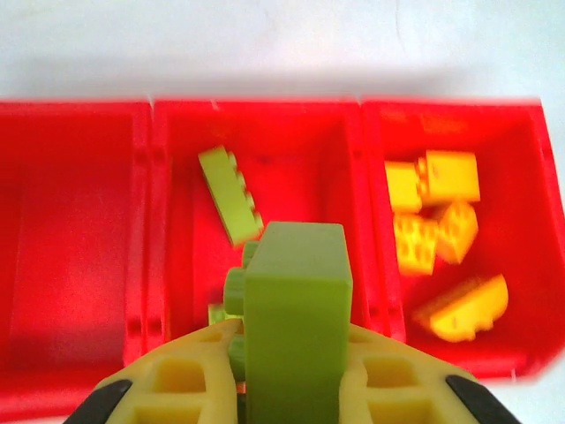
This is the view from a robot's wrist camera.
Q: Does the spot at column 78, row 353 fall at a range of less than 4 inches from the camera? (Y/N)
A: N
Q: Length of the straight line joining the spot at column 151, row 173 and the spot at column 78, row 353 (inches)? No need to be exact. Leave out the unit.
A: 6
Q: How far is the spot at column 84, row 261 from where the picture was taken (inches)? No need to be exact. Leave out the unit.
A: 10
